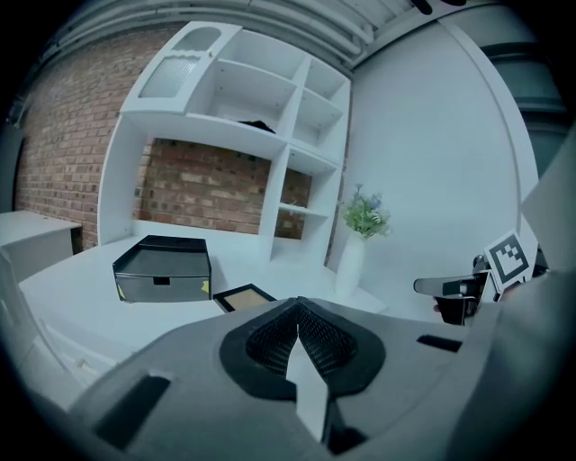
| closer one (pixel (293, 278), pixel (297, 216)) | Pixel (293, 278). |
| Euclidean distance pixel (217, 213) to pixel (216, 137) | 15 inches. |
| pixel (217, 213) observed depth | 27 inches. |
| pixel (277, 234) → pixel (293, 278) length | 17 inches. |
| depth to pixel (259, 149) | 23 inches. |
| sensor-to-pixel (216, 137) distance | 19 inches. |
